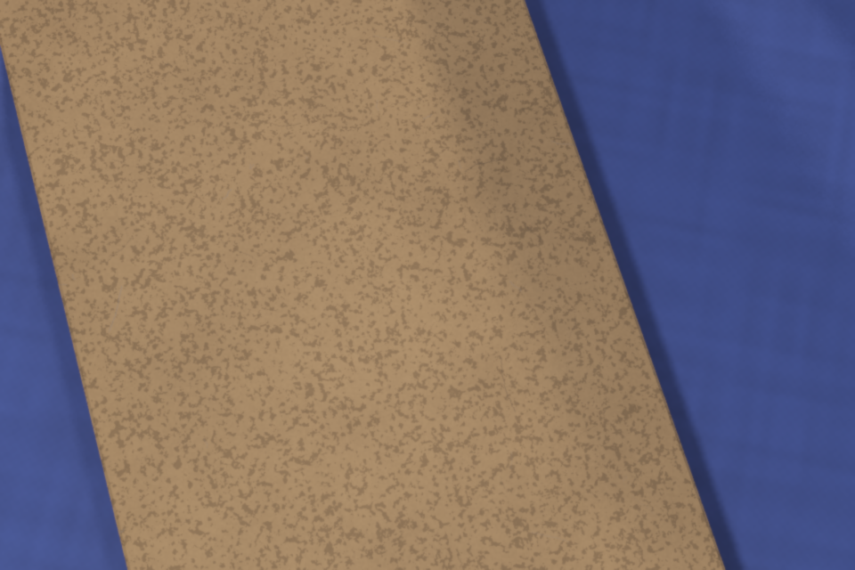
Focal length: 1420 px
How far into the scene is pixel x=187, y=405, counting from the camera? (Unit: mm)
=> 327
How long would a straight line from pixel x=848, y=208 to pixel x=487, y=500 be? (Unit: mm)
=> 128
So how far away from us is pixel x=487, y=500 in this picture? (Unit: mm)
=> 324
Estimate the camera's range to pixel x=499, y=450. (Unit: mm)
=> 328
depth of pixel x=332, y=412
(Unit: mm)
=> 328
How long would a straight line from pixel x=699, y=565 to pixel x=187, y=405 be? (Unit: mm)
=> 123
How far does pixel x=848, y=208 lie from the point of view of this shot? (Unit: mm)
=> 372
